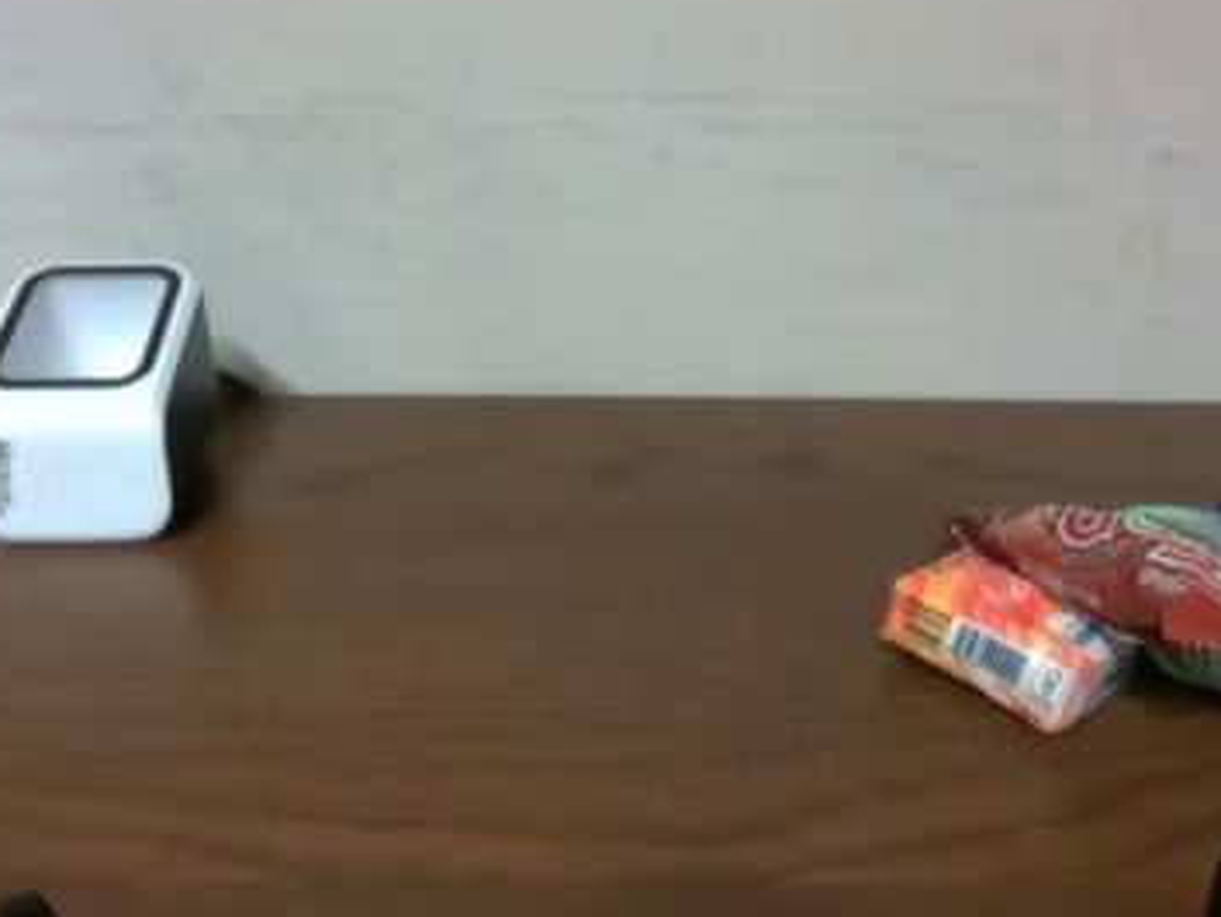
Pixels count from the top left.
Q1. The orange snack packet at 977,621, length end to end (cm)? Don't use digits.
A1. eight centimetres

